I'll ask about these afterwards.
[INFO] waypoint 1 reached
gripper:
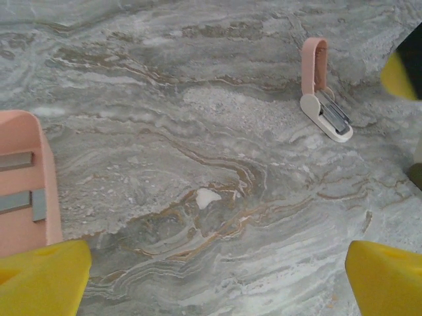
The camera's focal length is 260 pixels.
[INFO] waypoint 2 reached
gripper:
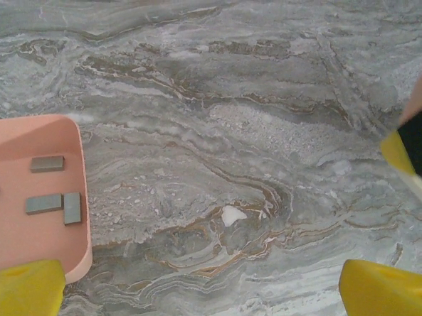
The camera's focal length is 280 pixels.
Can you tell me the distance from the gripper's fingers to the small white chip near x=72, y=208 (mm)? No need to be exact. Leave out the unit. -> 166
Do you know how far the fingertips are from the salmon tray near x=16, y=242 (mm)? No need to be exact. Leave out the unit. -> 181
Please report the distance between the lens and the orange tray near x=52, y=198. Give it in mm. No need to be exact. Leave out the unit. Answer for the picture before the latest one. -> 185
